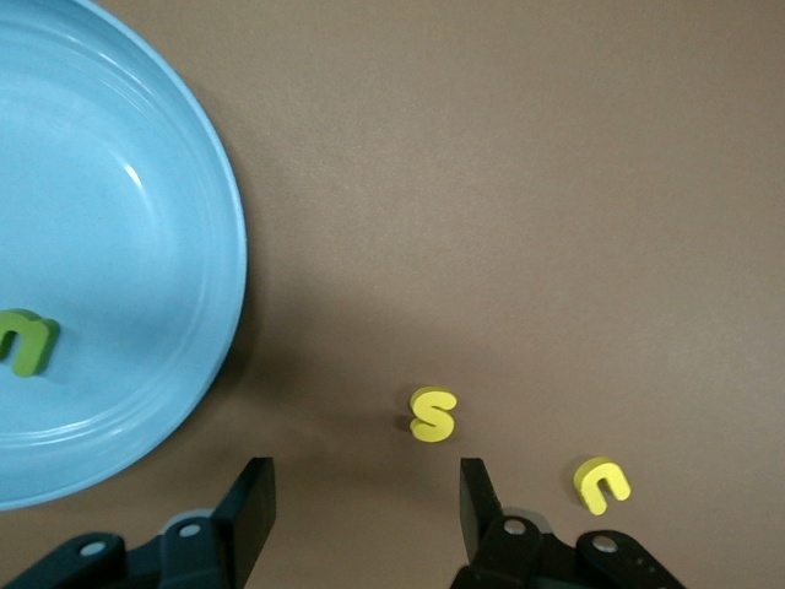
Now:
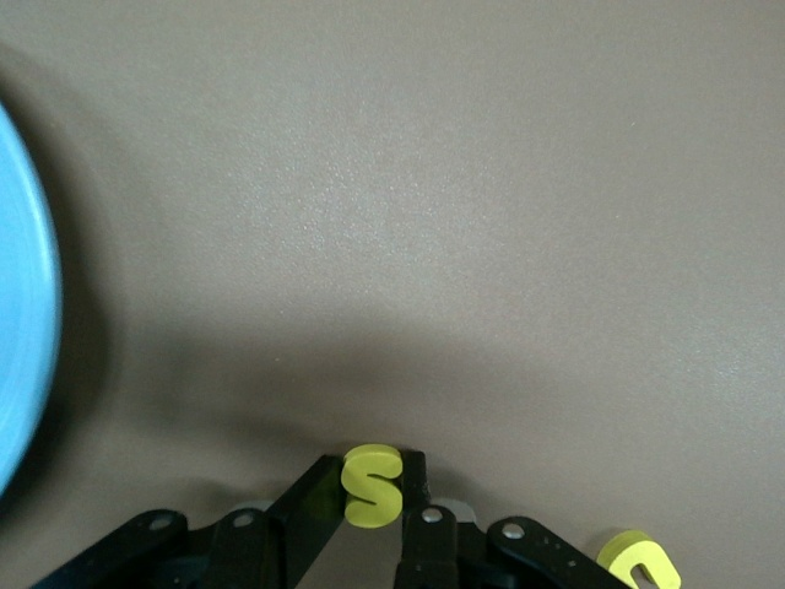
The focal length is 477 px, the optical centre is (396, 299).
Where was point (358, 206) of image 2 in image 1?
[434, 217]
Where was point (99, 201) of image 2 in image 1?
[255, 201]
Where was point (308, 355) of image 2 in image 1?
[390, 319]
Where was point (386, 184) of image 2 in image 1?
[455, 203]
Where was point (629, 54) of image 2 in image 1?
[635, 120]
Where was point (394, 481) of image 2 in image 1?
[448, 412]
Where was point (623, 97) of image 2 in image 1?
[627, 151]
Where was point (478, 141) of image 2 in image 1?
[522, 176]
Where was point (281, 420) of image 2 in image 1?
[368, 363]
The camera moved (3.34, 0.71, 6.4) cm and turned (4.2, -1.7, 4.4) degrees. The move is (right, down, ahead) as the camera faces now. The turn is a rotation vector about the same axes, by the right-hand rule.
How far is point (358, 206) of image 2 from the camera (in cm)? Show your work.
Match in image 1: (434, 217)
Lens distortion: small
With the camera's turn undone = (434, 217) rotated by (-4.2, 1.7, -4.4) degrees = (443, 249)
Shift in x = 443 - 358 = 85 px
Pixels from centre = 443 - 396 = 47 px
Depth = (focal length · move right - pixels from centre · move ahead) / shift = (477 · 3.34 - 47 · 6.4) / 85 = (1593.18 - 300.8) / 85 = 1292.38 / 85 = 15.2 cm
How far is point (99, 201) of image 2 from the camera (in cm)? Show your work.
Match in image 1: (255, 201)
Lens distortion: small
With the camera's turn undone = (255, 201) rotated by (-4.2, 1.7, -4.4) degrees = (266, 248)
Shift in x = 266 - 99 = 167 px
Pixels from centre = 266 - 396 = -130 px
Depth = (focal length · move right - pixels from centre · move ahead) / shift = (477 · 3.34 - (-130) · 6.4) / 167 = (1593.18 - (-832)) / 167 = 2425.18 / 167 = 14.5 cm
